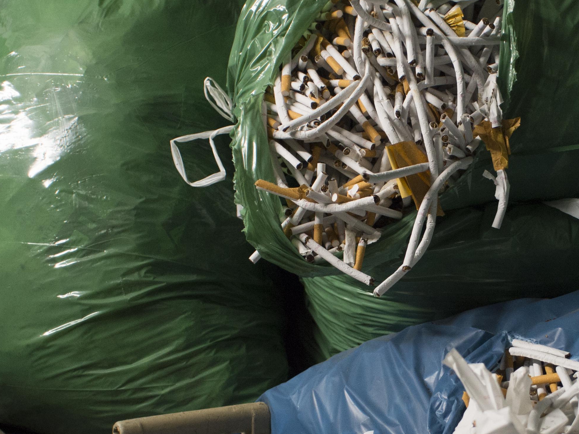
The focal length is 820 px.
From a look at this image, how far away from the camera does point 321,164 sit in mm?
892

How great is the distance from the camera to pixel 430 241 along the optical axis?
0.89 meters

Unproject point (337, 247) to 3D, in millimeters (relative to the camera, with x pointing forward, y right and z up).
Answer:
(907, 55, -34)

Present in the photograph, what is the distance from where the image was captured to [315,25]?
0.93 metres

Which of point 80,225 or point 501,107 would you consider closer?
point 501,107

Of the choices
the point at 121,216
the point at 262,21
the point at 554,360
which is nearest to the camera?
the point at 554,360

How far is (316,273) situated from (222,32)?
0.52m

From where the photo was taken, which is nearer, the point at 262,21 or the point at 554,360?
the point at 554,360

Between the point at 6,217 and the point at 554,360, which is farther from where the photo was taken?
the point at 6,217

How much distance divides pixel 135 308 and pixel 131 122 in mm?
269

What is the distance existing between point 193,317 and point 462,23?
603 millimetres

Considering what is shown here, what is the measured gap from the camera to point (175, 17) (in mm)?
1316

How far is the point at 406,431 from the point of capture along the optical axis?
0.92 m

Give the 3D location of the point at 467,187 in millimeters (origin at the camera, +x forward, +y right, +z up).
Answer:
(909, 200, 34)

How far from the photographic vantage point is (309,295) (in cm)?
127

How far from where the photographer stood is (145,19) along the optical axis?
4.30ft

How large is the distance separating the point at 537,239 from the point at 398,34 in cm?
31

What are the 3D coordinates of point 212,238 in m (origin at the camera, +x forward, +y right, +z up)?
(1.29, -0.11, -0.04)

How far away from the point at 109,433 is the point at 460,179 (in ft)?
2.13

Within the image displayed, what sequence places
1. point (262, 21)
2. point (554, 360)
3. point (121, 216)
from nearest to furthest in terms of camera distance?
point (554, 360) < point (262, 21) < point (121, 216)

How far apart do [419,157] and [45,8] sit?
770mm

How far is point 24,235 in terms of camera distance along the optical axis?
127 cm

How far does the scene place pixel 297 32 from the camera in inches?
35.8
